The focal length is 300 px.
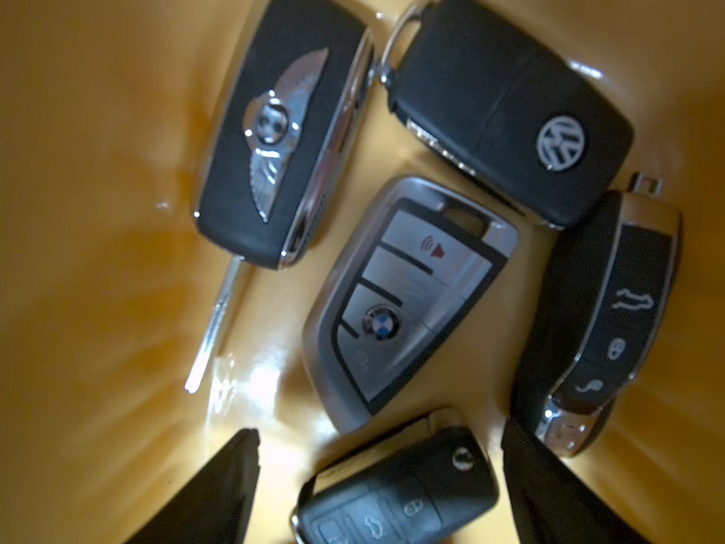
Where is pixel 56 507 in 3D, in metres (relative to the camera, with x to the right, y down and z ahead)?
(-0.067, 0.048, 0.070)

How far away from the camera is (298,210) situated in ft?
0.271

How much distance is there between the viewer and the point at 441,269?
8.4 centimetres

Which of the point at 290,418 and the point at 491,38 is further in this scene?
the point at 290,418

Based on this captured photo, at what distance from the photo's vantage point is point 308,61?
0.250 feet

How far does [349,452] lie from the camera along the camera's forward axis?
0.109m

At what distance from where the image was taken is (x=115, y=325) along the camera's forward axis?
75 millimetres

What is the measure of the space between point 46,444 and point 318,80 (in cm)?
9.5

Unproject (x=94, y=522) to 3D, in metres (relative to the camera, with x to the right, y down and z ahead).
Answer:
(-0.069, 0.060, 0.081)

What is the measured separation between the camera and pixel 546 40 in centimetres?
8.2

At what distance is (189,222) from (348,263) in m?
0.047

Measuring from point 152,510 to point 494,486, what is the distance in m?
0.110

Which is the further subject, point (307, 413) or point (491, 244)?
point (307, 413)

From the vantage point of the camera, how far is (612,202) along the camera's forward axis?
3.14 inches

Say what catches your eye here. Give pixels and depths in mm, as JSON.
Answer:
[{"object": "box floor", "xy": [74, 236], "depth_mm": 61}, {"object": "blurred black car key", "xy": [398, 490], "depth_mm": 93}]

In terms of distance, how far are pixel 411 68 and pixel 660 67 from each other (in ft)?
0.218

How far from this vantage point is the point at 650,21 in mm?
70
